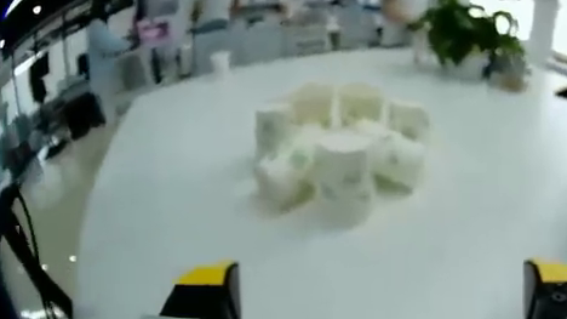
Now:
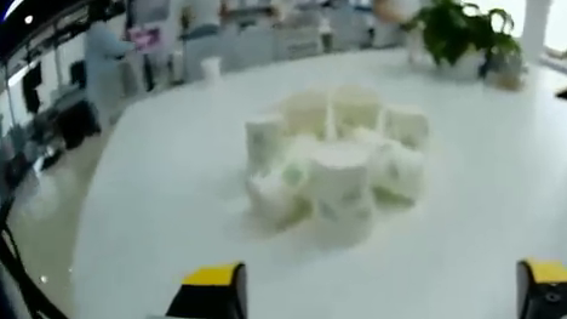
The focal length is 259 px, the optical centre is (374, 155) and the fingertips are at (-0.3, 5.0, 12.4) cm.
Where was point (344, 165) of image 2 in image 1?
[347, 150]
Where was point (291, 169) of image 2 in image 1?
[297, 154]
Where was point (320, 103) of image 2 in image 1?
[326, 95]
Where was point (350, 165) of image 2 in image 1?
[352, 150]
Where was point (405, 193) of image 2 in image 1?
[404, 181]
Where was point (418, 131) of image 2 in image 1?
[418, 123]
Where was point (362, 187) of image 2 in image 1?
[363, 172]
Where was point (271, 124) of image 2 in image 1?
[279, 113]
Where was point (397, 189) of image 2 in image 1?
[397, 177]
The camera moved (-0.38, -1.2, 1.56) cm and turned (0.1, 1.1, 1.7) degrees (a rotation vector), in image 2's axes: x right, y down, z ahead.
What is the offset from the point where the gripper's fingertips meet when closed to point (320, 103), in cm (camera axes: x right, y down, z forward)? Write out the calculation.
Match in image 1: (326, 95)
Lens distortion: small
Corrected for the turn = (326, 95) rotated by (-0.1, -1.1, -1.7) degrees = (319, 97)
Disparity in y = 97 - 103 = -6 px, too small to triangulate
Estimated depth ≈ 33.1 cm
Right of the camera ≈ -7.1 cm
Down from the camera ≈ -6.8 cm
From the fingertips = (right, down, depth) - fingertips = (-7.1, -6.8, 33.1) - (-0.3, 5.0, 12.4) = (-6.8, -11.8, 20.7) cm
Between the fingers? no
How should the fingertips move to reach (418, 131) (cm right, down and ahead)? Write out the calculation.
Match in image 1: (418, 123)
Lens distortion: small
Corrected for the turn = (418, 123) rotated by (-0.1, -1.1, -1.7) degrees = (412, 122)
Disparity in y = 122 - 131 = -9 px, too small to triangulate
Estimated depth ≈ 31.5 cm
Right of the camera = (x - centre x) * depth / focal length = (418 - 374) * 31.5 / 259 = 5.4 cm
Down from the camera = (y - centre y) * depth / focal length = (131 - 155) * 31.5 / 259 = -2.9 cm
From the fingertips = (right, down, depth) - fingertips = (5.4, -2.9, 31.5) - (-0.3, 5.0, 12.4) = (5.7, -7.9, 19.1) cm
Between the fingers? no
